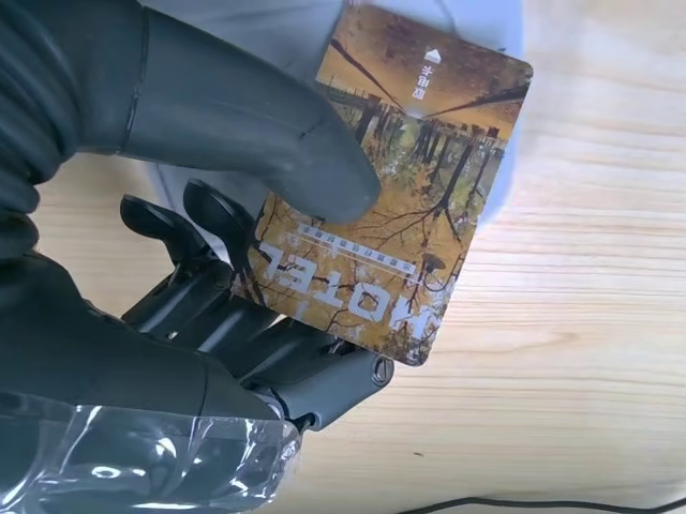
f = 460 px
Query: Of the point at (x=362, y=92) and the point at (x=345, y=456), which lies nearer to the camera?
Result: The point at (x=362, y=92).
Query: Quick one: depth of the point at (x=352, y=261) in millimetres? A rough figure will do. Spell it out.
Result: One hundred thirty-two millimetres.
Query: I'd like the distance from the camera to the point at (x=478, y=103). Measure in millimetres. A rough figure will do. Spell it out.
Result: One hundred thirty-two millimetres.
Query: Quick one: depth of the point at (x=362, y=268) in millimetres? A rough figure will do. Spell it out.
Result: One hundred thirty-two millimetres.
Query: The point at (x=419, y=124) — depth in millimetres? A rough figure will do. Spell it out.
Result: One hundred thirty-two millimetres.
